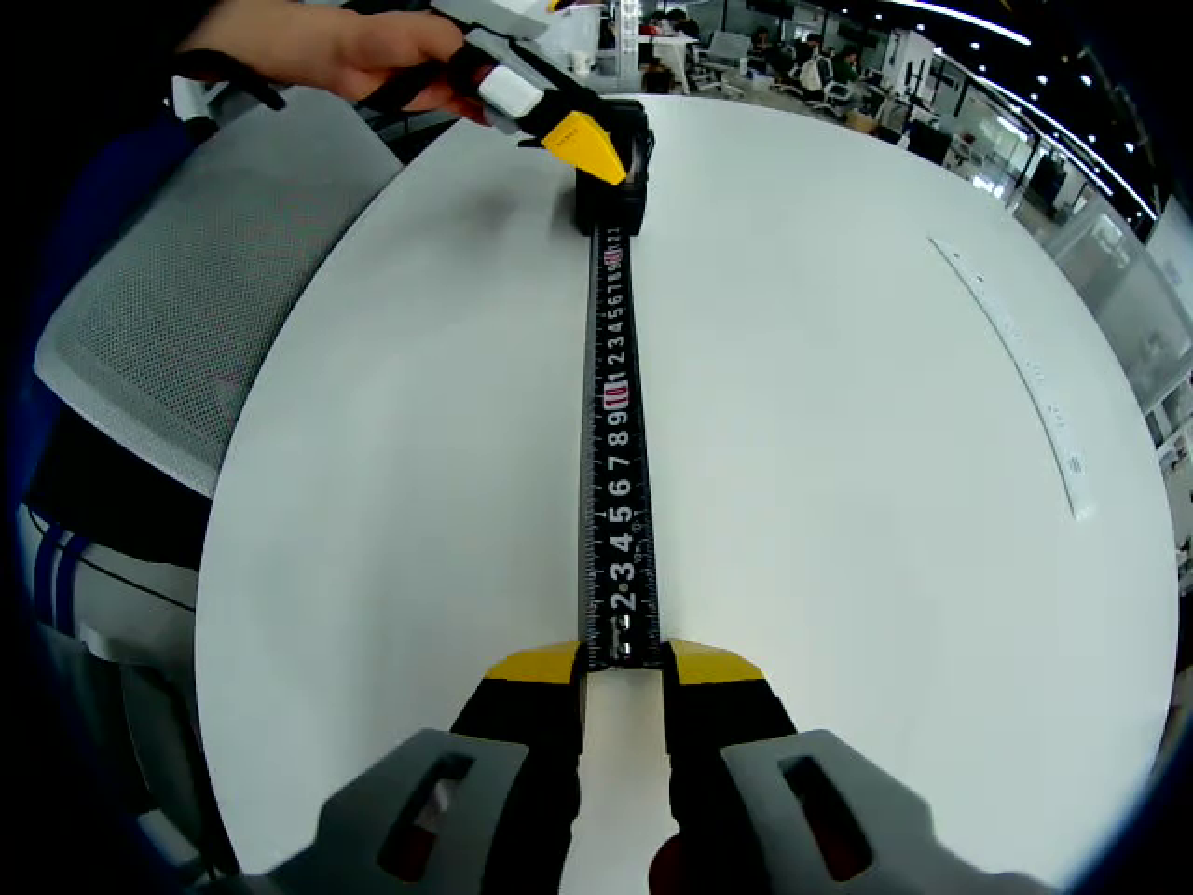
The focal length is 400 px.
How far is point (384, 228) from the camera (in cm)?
26.2
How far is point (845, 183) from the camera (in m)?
0.29
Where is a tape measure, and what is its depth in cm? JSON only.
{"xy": [619, 586], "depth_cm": 11.9}
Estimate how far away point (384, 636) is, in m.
0.13
